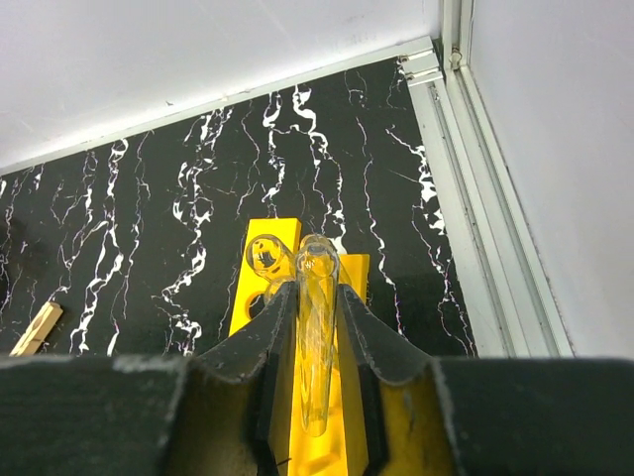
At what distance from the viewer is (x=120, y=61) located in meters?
0.451

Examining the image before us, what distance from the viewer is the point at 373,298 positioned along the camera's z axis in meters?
0.340

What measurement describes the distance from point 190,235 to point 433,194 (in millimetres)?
257

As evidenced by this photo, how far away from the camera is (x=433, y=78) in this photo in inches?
17.12

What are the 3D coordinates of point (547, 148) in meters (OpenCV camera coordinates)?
(0.181, -0.075, 0.307)

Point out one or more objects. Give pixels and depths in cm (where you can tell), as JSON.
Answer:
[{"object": "yellow rack", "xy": [282, 231], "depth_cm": 28.4}, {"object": "thin clear test tube", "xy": [317, 377]}]

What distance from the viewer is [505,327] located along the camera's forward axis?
32.1cm

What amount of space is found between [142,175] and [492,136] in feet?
1.364

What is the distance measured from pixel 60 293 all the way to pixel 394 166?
401mm

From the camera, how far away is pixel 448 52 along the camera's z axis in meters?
0.449

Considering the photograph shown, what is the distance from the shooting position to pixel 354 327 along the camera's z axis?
100 millimetres

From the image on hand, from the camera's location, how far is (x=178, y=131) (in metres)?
0.494

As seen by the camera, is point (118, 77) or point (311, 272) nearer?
point (311, 272)

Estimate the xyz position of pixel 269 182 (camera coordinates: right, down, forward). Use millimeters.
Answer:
(-55, -64, 421)

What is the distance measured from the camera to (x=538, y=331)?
1.119 ft

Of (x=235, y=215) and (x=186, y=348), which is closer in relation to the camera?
(x=186, y=348)

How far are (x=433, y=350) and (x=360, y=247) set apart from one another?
0.111m
